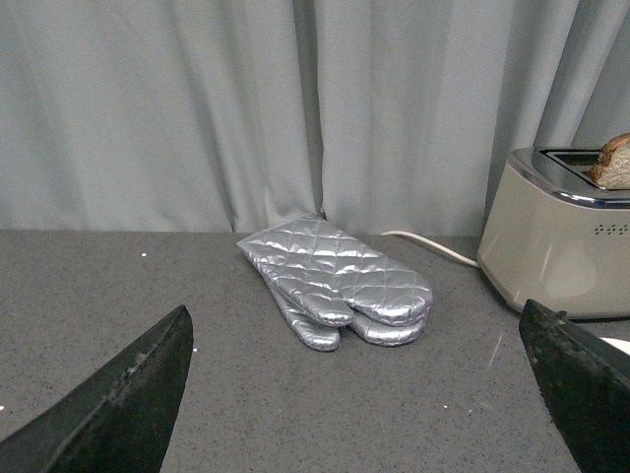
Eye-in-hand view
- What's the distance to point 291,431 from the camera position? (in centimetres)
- approx. 36.9 centimetres
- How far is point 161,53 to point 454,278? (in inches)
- approx. 20.0 inches
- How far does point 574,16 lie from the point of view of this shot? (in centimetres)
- approx. 49.4 centimetres
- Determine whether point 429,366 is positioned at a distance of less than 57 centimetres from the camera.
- yes
